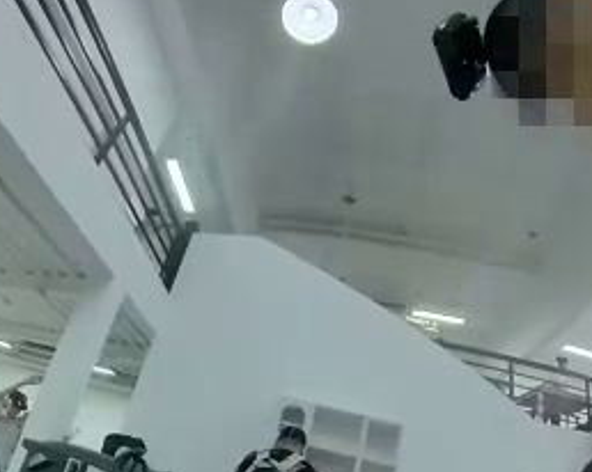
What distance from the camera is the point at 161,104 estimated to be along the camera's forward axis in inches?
153.68

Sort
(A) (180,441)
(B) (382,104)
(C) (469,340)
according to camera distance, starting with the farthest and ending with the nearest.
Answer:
(C) (469,340), (B) (382,104), (A) (180,441)

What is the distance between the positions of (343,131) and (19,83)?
399.6 cm

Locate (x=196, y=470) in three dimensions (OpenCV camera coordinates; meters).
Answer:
(-0.700, 1.795, 2.181)

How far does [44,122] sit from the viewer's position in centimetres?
171.5

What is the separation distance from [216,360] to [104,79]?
2.543 m

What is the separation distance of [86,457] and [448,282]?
6.960m

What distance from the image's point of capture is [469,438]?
252.2 centimetres

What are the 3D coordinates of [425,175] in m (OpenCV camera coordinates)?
(1.821, -0.899, 5.295)

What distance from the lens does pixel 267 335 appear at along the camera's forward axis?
307.6 cm

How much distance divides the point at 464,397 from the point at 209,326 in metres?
2.369

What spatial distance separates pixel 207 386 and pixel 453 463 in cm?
213.8

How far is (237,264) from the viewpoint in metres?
3.691

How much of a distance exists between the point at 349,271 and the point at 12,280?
5.881 m

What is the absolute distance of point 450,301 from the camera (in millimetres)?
7289

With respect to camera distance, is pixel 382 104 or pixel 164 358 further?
pixel 382 104

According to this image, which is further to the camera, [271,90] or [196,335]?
[271,90]

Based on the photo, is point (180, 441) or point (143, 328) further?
point (143, 328)

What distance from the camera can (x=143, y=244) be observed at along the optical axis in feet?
10.580

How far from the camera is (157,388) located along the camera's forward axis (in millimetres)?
2697

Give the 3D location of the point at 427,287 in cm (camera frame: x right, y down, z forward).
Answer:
(264.6, 91.0, 716.8)

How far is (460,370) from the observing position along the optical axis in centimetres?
295.8

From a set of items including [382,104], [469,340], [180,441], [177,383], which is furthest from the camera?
[469,340]
